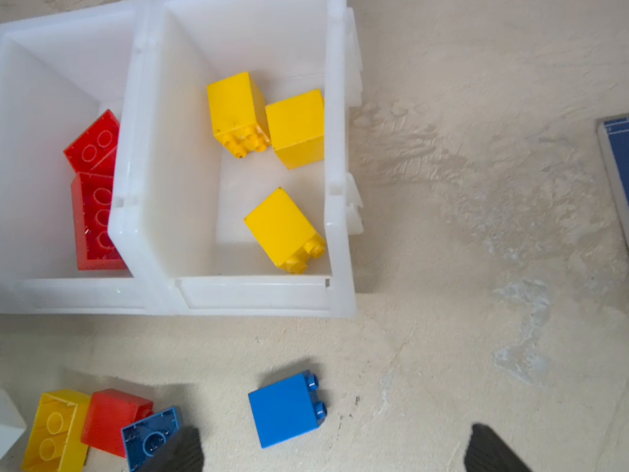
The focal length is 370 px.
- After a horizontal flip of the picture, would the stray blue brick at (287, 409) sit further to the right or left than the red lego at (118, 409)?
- Left
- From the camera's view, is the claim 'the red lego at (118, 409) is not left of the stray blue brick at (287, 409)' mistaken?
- Yes
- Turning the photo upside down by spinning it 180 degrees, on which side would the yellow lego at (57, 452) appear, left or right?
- Right
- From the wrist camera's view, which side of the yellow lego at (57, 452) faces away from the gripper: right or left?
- Left
